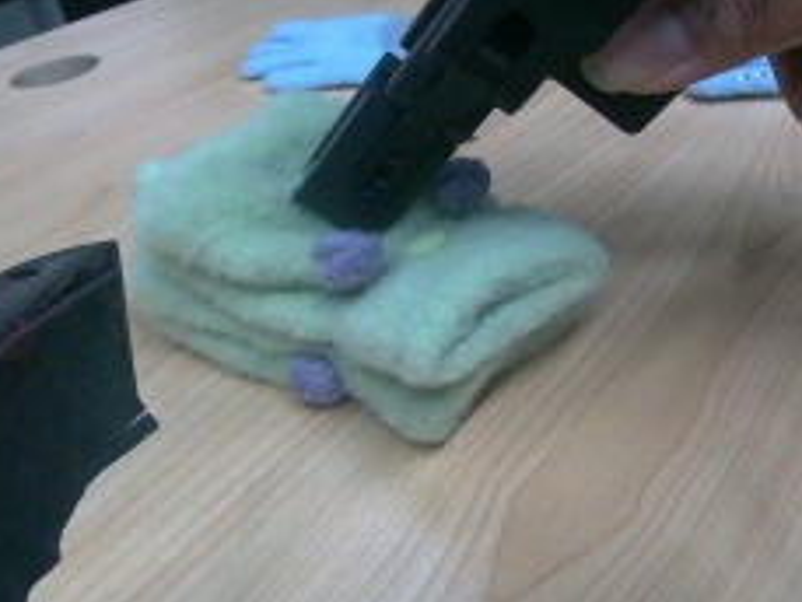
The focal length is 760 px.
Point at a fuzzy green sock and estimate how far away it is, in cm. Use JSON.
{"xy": [386, 320], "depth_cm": 16.6}
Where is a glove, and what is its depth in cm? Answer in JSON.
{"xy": [320, 50], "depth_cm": 37.8}
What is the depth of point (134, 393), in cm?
9.0
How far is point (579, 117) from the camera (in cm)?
30.2
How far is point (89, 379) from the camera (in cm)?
8.1
